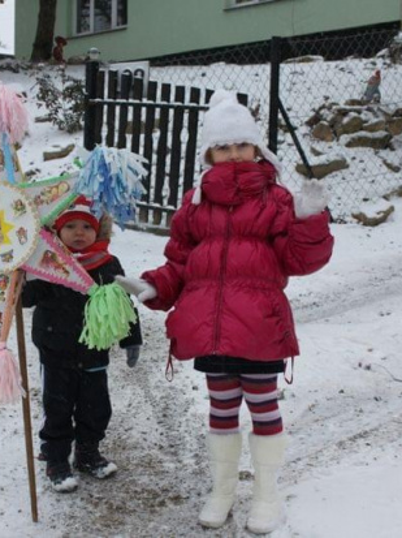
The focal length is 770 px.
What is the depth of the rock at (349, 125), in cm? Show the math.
Edges: (337, 131), (364, 122)
Actual span: about 37.0 cm
Apparent span = sqrt((364 - 337)^2 + (131 - 122)^2) = 28 px
Distance from the camera = focal length * actual span / apparent span = 770 * 37.0 / 28 = 1017.5 cm
